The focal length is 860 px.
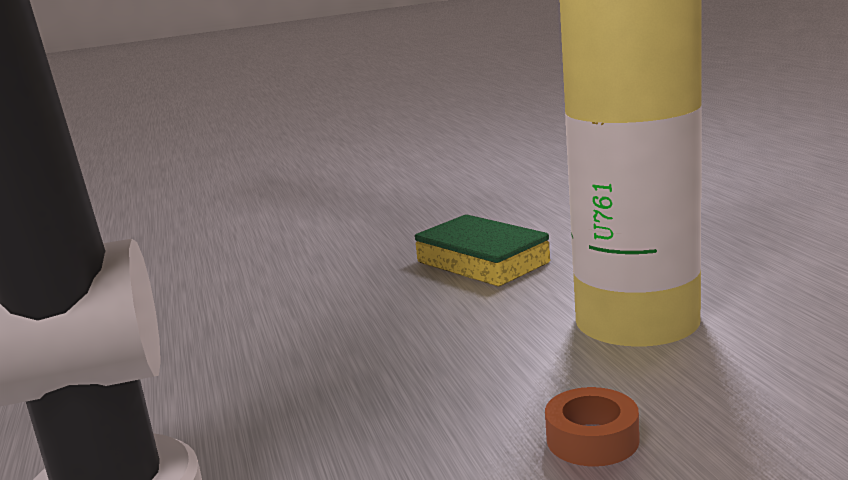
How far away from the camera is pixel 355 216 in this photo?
0.931 meters

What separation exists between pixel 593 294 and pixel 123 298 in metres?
0.325

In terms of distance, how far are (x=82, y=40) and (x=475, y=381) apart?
10.255ft

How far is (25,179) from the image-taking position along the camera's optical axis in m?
0.345

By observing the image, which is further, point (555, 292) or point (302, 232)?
point (302, 232)

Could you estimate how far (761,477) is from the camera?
0.442 m

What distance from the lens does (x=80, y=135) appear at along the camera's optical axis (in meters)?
1.558

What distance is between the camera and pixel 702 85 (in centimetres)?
139.8

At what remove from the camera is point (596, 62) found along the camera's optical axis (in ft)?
1.750

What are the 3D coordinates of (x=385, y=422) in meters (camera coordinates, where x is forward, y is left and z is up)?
(0.530, 0.024, -0.112)

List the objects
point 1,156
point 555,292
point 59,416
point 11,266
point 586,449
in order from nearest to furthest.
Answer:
point 1,156
point 11,266
point 59,416
point 586,449
point 555,292

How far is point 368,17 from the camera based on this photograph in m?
3.250

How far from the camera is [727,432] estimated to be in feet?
1.583

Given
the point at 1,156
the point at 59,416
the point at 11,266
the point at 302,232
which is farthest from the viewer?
the point at 302,232

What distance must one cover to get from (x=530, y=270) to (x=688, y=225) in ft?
0.608

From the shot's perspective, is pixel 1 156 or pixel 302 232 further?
pixel 302 232

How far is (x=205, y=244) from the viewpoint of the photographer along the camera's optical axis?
89.4 cm

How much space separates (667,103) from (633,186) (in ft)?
0.182

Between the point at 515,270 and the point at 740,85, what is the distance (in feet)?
2.696

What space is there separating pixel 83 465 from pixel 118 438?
0.064ft

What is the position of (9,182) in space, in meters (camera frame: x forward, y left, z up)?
(0.343, 0.164, 0.023)

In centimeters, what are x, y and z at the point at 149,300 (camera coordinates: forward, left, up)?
(43.7, 13.9, -3.1)

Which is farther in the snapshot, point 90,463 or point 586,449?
point 586,449
